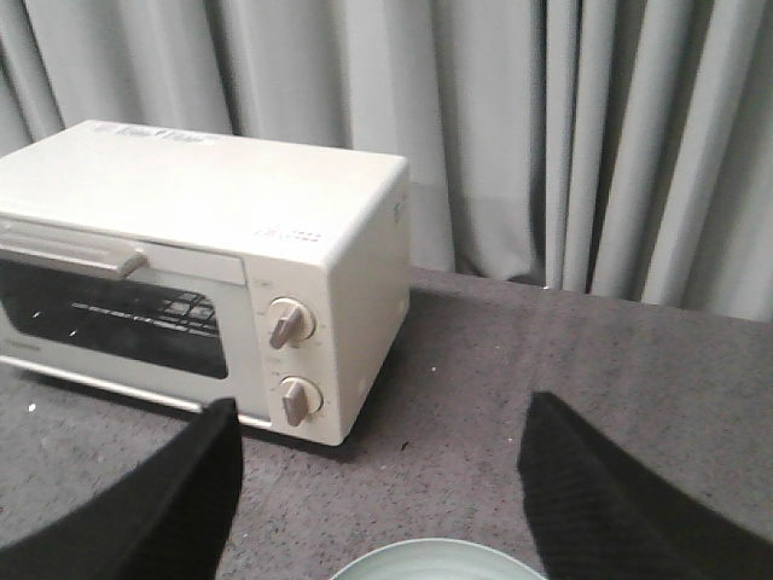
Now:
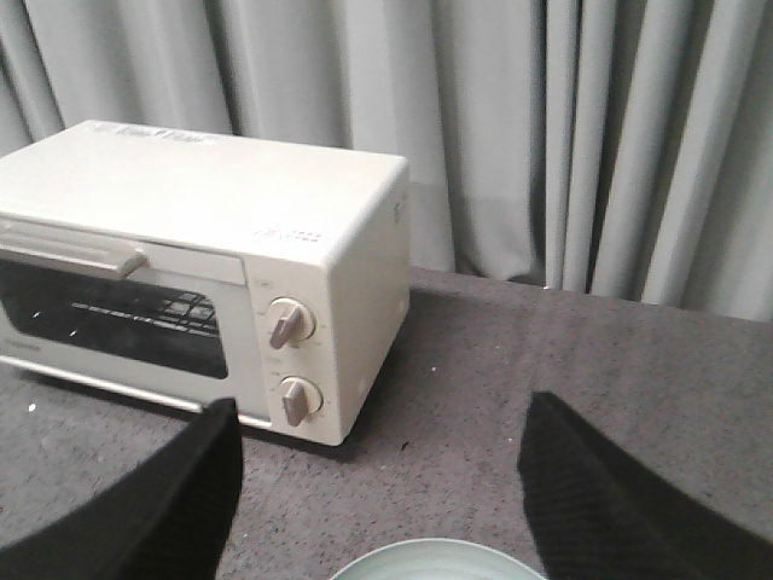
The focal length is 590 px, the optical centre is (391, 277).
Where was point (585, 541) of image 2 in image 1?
on the gripper
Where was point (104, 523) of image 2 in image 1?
on the gripper
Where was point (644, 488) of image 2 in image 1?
on the gripper
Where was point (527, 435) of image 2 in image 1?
on the gripper
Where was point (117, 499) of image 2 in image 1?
on the gripper
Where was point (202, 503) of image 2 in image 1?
on the gripper
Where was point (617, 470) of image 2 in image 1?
on the gripper
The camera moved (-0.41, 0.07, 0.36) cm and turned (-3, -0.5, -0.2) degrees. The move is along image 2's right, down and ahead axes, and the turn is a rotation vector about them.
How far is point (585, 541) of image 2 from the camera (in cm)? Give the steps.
In image 1: it moves with the camera, so can't triangulate
Depth: about 8.5 cm
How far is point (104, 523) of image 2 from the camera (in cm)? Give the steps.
In image 1: it moves with the camera, so can't triangulate
Depth: about 7.2 cm
